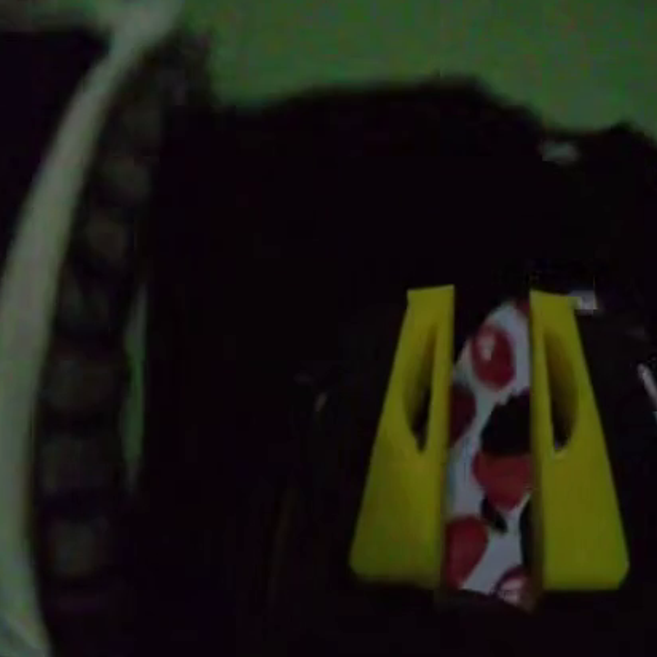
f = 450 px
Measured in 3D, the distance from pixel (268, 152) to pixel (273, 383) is 273mm.
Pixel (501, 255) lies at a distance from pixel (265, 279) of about 256mm.
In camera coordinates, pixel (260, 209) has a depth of 479mm.
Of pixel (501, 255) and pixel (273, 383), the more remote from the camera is pixel (501, 255).
